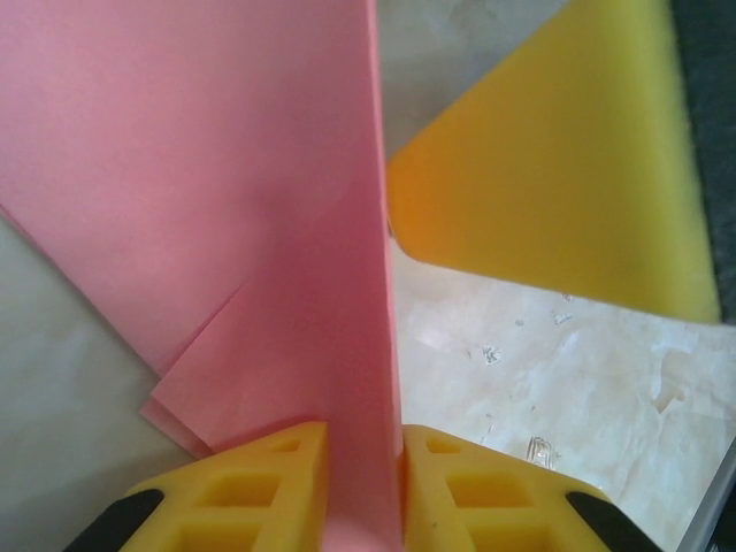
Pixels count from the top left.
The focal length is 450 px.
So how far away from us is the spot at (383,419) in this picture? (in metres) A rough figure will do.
~0.09m
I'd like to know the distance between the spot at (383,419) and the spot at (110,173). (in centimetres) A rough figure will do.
~6cm
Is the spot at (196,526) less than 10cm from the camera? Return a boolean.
true
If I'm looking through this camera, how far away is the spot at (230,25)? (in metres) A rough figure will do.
~0.08m
